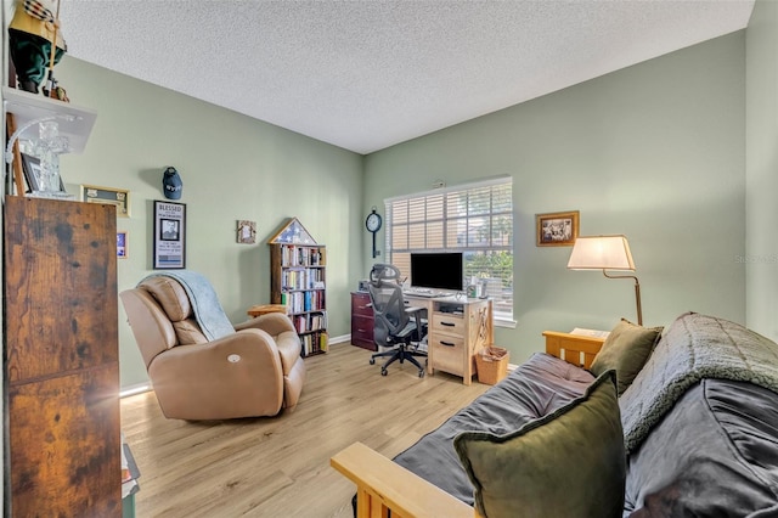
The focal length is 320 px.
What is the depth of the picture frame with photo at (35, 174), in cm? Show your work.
Opposite edges: (22, 153), (65, 192)
True span ≈ 18.9 cm
Span in the image = √((65 − 22)² + (192 − 153)²) = 58 px
Depth = focal length × true span ÷ span in the image = 320 × 18.9 ÷ 58 = 104.3 cm
